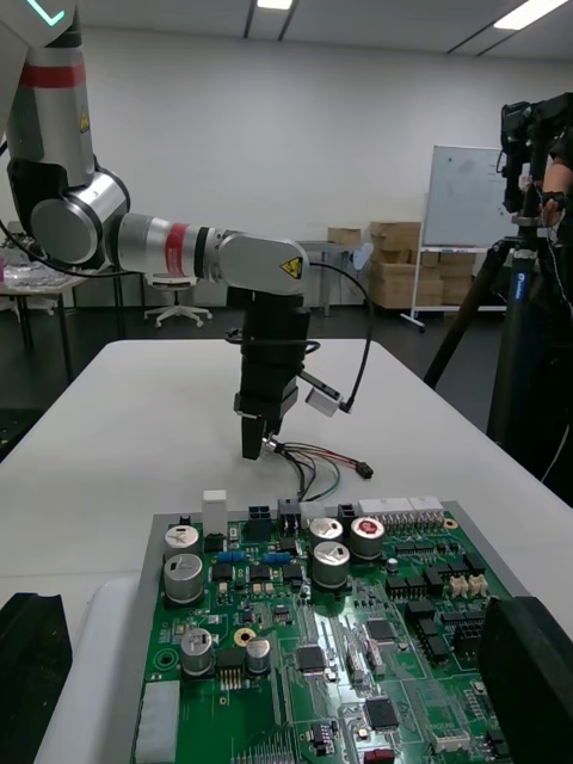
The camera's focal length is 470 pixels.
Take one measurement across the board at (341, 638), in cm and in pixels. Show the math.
Physical span ≈ 13.2 cm
Edges: (151, 638), (454, 638)
Span in the image = 454 - 151 = 303 px
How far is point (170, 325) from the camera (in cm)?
468.9
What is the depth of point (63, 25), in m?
0.330
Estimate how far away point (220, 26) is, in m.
4.372
